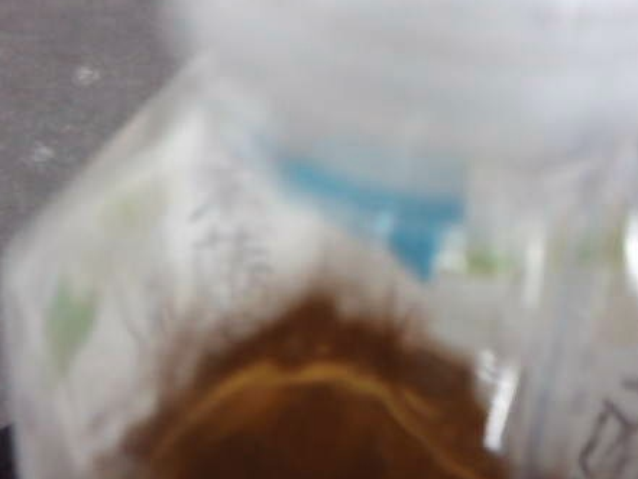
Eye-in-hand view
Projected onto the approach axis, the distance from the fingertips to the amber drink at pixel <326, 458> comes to 5.6 cm.
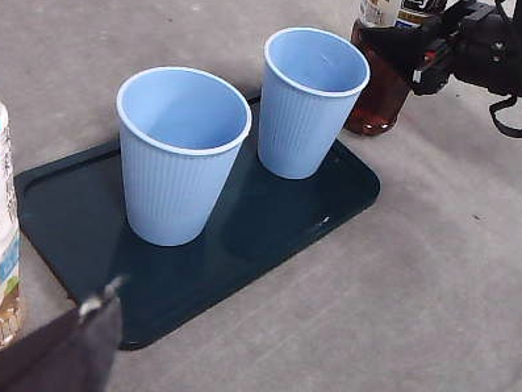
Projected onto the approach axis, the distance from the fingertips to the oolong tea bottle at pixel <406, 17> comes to 41.4 cm.
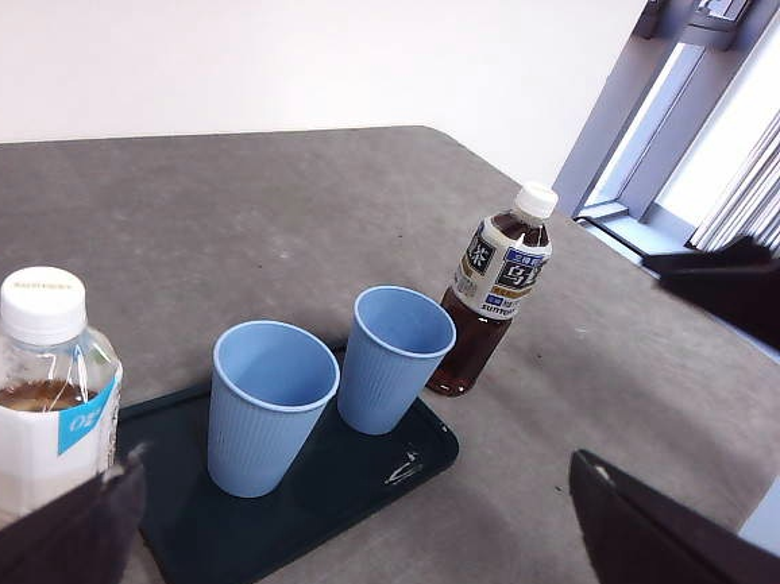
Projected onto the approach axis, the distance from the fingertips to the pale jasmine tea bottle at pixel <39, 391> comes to 11.7 cm.
